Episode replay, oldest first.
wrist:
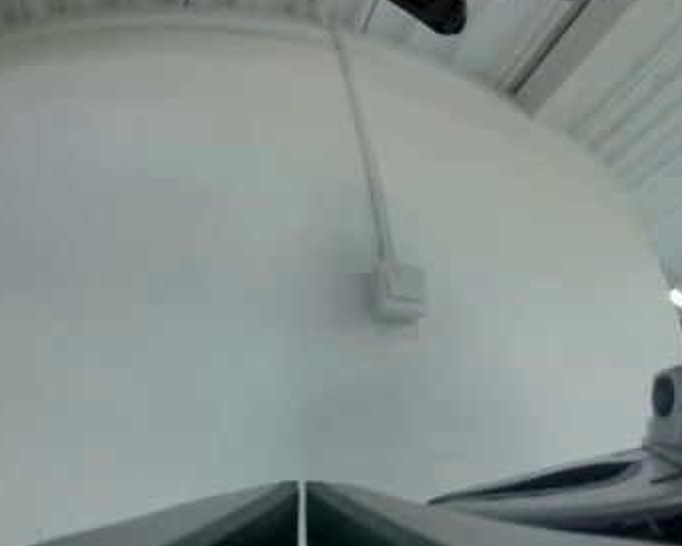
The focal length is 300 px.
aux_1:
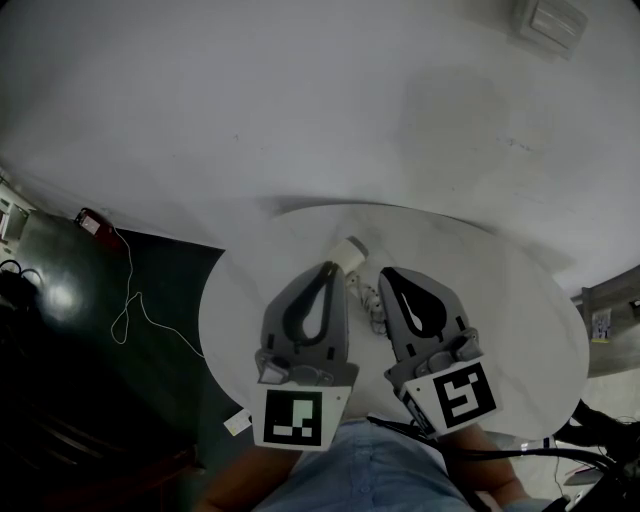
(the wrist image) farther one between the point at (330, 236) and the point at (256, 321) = the point at (330, 236)
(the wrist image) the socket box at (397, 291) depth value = 47.4 cm
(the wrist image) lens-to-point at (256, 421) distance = 34.7 cm
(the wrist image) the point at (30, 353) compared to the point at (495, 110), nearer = the point at (30, 353)
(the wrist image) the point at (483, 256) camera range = 66.6 cm
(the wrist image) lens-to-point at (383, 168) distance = 68.7 cm
